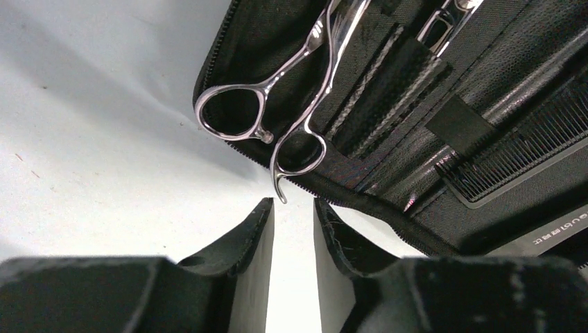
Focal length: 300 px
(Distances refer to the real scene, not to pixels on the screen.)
As the crow flies, pixel (552, 19) to pixel (44, 63) is 194 mm.
Pixel (44, 63) lies at roughly 120 mm from the camera.
The z-distance from the camera to pixel (241, 22) is 106 mm.
The distance from the camera to pixel (390, 204) exceeds that to pixel (216, 67) by 43 mm.
In this image, the depth of pixel (552, 19) is roughly 105 mm.
Pixel (518, 44) and pixel (216, 67) sit about 114 mm from each other.
